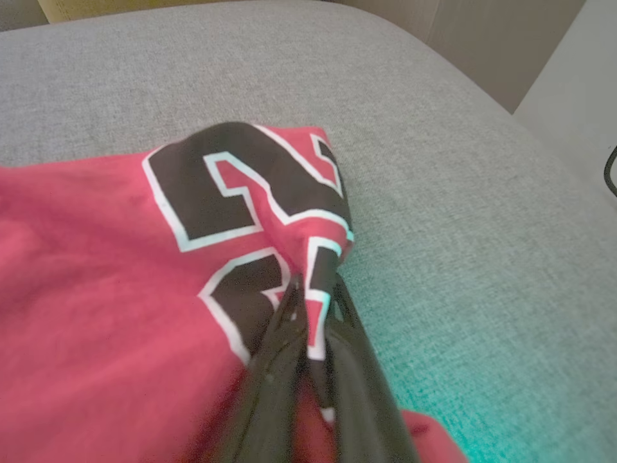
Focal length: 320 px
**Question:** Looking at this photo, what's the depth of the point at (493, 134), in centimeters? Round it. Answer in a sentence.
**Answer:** The camera is separated from the point at (493, 134) by 16 centimeters.

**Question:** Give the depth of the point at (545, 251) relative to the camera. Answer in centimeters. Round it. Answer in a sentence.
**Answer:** The range from the camera to the point at (545, 251) is 12 centimeters.

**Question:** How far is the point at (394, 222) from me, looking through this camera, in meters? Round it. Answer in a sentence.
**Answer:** In camera coordinates, the point at (394, 222) has a depth of 0.12 meters.

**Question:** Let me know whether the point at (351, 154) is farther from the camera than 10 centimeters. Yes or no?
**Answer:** yes

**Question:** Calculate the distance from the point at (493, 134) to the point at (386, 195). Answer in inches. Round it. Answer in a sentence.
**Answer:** Measured in 3D, the distance from the point at (493, 134) to the point at (386, 195) is 3 inches.

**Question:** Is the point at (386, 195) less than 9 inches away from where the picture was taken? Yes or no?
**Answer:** yes

